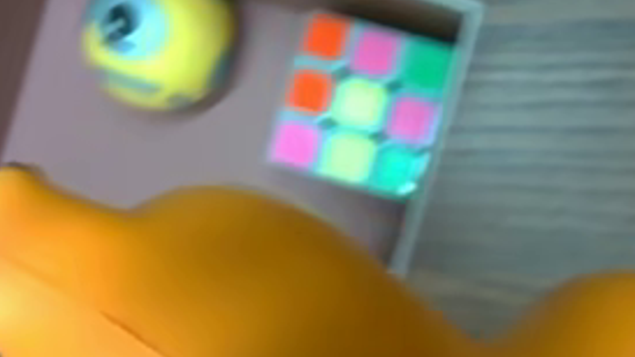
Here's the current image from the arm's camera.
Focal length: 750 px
What gripper opening do I need for the colourful puzzle cube (inches)? Leave out the unit. Answer: 2.2
The colourful puzzle cube @ (371, 70) from the round toy @ (161, 15), distance (inches)? Leave out the unit. Answer: 3.2
